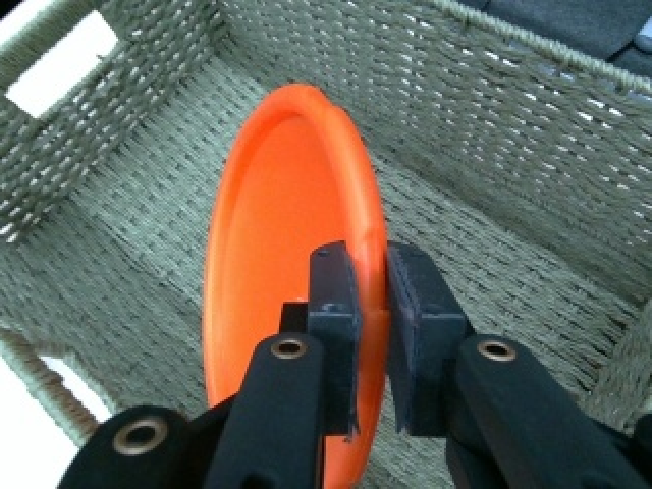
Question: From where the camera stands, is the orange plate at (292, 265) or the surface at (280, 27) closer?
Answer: The orange plate at (292, 265).

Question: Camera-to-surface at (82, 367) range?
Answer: 8.9 inches.

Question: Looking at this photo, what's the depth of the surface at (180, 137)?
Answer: 14.0 inches.

